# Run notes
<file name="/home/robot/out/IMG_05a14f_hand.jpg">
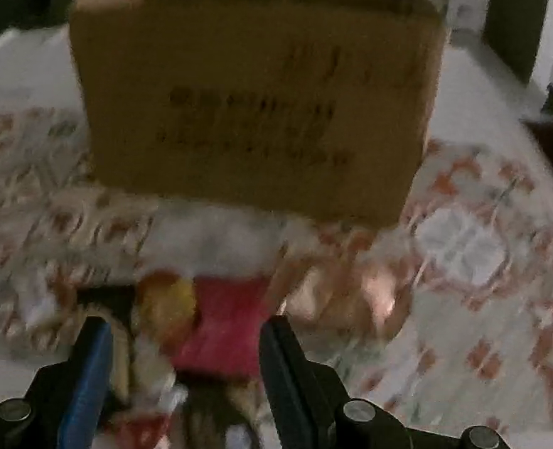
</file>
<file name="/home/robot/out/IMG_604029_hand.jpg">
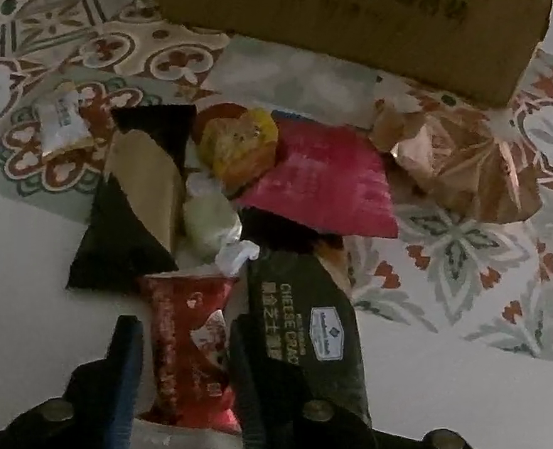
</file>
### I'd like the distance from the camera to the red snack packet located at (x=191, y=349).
Roughly 11.8 centimetres

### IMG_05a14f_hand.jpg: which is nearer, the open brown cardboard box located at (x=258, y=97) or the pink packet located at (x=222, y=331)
The pink packet

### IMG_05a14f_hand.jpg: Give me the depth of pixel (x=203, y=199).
Roughly 32.2 centimetres

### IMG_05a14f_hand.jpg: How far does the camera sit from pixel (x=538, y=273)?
Roughly 29.1 centimetres

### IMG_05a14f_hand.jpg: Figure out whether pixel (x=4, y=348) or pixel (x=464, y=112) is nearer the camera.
Pixel (x=4, y=348)

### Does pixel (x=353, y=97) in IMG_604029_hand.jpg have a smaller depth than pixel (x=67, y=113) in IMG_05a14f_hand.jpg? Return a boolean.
True

